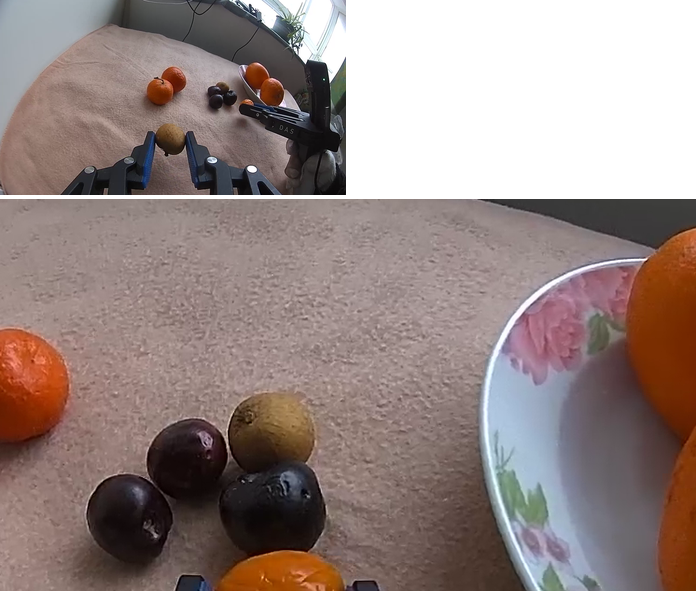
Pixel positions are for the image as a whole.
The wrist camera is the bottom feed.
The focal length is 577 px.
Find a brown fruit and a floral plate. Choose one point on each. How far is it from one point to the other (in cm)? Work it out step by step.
Brown fruit: at (272, 428), depth ≈ 15.7 cm
Floral plate: at (557, 459), depth ≈ 14.2 cm
Difference across the image ≈ 7.7 cm
Depth difference = 15.7 - 14.2 = 1.5 cm
Distance = √(difference across the image² + depth difference²) = √(7.7² + 1.5²) = 7.8 cm
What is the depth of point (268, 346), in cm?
20.9
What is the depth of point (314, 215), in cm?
26.0
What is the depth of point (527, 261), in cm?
22.4
